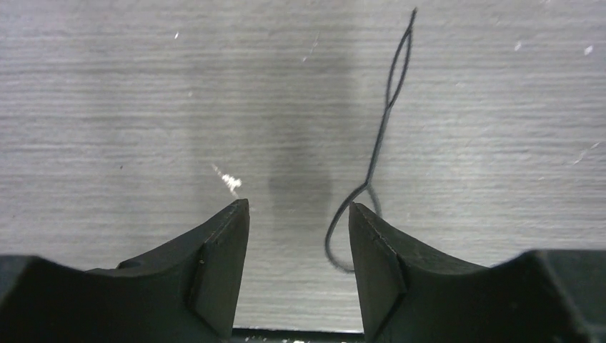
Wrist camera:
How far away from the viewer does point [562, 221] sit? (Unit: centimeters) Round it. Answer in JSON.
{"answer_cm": 17}
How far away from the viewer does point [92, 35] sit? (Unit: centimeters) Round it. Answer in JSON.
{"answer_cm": 16}
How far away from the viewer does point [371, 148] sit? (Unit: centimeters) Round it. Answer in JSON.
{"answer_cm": 17}
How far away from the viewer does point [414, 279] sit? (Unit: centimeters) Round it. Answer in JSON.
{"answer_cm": 6}
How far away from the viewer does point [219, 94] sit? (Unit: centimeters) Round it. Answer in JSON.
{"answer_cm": 17}
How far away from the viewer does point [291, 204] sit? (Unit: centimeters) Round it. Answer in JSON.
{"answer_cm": 18}
